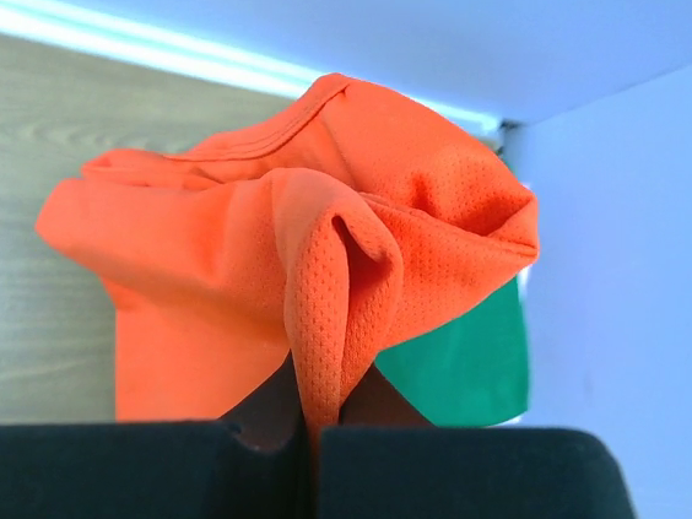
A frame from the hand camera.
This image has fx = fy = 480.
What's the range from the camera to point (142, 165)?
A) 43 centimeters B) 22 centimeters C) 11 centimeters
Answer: B)
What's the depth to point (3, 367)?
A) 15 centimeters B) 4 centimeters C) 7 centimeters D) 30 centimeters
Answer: D)
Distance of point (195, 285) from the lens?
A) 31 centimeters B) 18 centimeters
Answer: B)
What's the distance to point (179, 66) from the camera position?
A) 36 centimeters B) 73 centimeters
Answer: A)
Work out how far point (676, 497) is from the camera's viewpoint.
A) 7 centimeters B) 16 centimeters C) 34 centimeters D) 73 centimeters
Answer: C)
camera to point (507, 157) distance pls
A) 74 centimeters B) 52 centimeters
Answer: B)
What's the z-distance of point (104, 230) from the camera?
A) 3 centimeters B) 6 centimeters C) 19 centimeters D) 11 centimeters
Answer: C)
